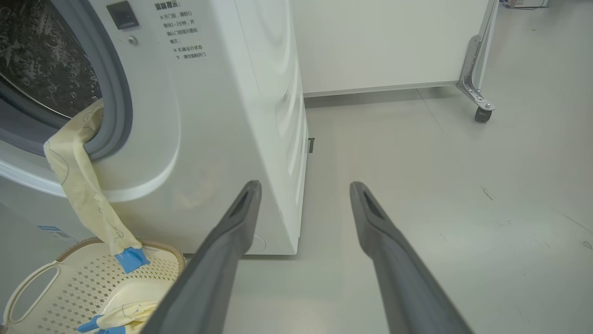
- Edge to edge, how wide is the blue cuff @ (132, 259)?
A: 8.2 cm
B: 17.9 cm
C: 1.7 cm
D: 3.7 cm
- D
